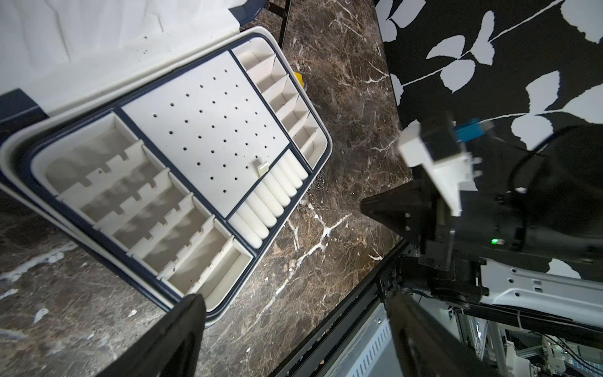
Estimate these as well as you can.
distance camera to the spot at (527, 11) (m):
0.48
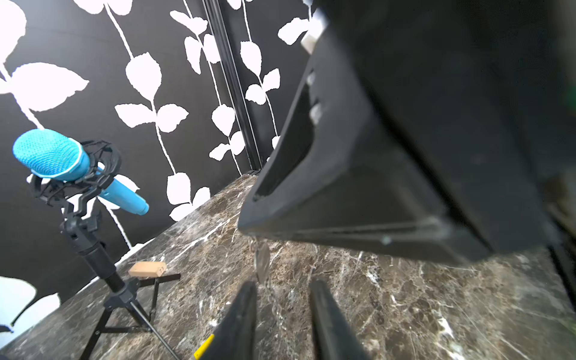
distance camera to the spot at (227, 12) (m):
0.61
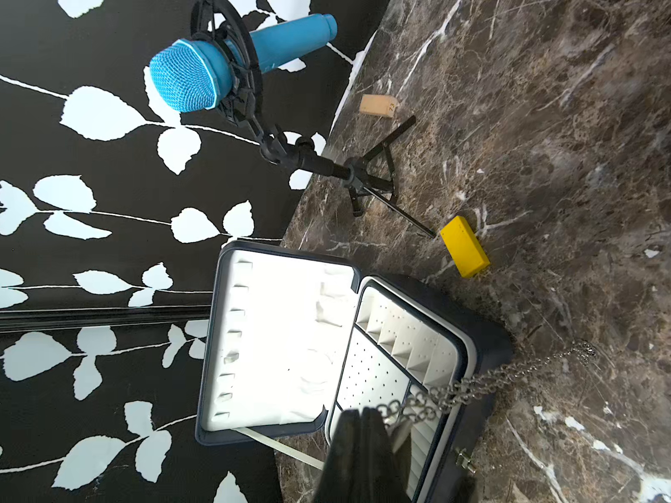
distance camera to the spot at (490, 38) (m):
0.30
